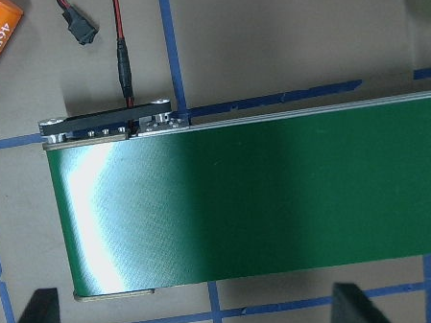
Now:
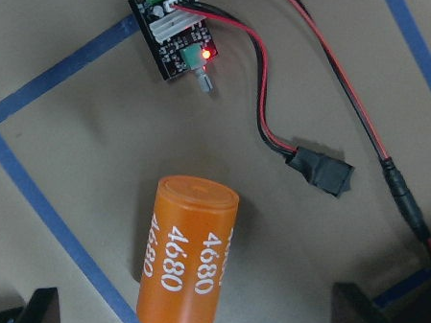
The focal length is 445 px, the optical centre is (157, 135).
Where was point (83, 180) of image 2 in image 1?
out of view
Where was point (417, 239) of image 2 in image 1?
[123, 95]
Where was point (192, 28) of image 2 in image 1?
out of view
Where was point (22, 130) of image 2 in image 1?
out of view
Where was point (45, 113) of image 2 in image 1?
out of view
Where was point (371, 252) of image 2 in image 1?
[95, 92]
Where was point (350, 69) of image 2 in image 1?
out of view
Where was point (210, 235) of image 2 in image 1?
out of view
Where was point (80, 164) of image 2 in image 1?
out of view
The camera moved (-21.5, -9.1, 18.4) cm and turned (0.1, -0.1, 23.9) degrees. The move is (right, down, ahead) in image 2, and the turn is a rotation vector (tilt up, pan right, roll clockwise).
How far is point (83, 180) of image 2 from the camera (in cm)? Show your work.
Same point in image 1: out of view, so can't triangulate
Depth ≈ 26.8 cm
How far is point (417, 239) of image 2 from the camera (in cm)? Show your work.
Same point in image 1: (123, 95)
Lens distortion: small
With the camera's turn undone = (123, 95) rotated by (-0.1, 0.1, -23.9) degrees = (111, 113)
Parallax in x = 111 - 417 = -306 px
Pixels from centre = 111 - 157 = -46 px
Depth = (focal length * move right - pixels from centre * move ahead) / parallax = (445 * (-21.5) - (-46) * 18.4) / (-306) = (-9567.5 - (-846.4)) / (-306) = -8721.1 / (-306) = 28.5 cm
